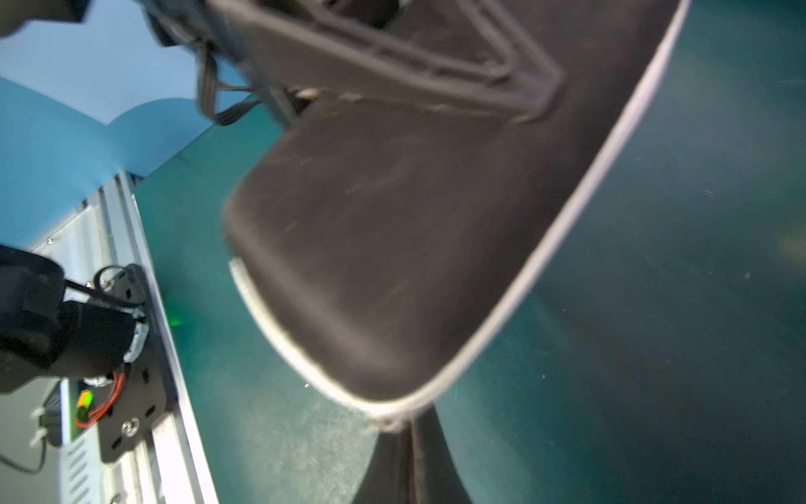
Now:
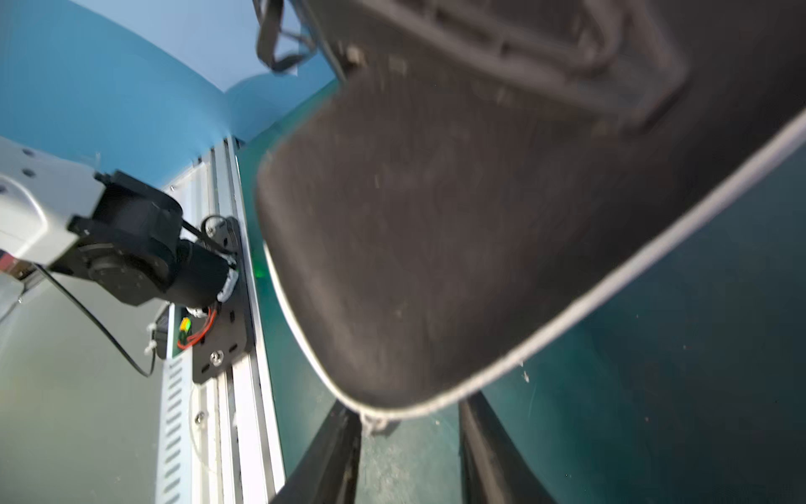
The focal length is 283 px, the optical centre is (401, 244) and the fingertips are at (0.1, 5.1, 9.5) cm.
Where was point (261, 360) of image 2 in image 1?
[187, 416]
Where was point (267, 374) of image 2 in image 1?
[196, 429]
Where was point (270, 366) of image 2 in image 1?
[198, 419]
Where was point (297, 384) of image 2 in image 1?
[231, 430]
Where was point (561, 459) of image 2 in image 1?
[482, 429]
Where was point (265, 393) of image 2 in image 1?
[194, 450]
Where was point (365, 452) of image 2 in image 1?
[311, 478]
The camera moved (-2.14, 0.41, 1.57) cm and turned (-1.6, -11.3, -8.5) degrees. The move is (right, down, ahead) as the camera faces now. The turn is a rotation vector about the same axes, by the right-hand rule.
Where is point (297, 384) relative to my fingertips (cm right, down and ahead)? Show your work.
In image 1: (231, 430)
Lens distortion: small, but non-square pixels can throw off triangulation
Estimated depth ≈ 26.7 cm
Right of the camera ≈ -9.8 cm
Down from the camera ≈ 12.3 cm
Offset = (right, down, depth) − fingertips = (-9.8, 12.3, 26.7) − (0.1, 5.1, 9.5) = (-9.9, 7.2, 17.2) cm
Between the fingers? no
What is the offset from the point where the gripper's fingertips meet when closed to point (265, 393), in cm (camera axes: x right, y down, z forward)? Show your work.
In image 1: (194, 450)
Lens distortion: small, but non-square pixels can throw off triangulation
Estimated depth ≈ 27.5 cm
Right of the camera ≈ -13.3 cm
Down from the camera ≈ 13.5 cm
Offset = (right, down, depth) − fingertips = (-13.3, 13.5, 27.5) − (0.1, 5.1, 9.5) = (-13.4, 8.4, 18.0) cm
Between the fingers? no
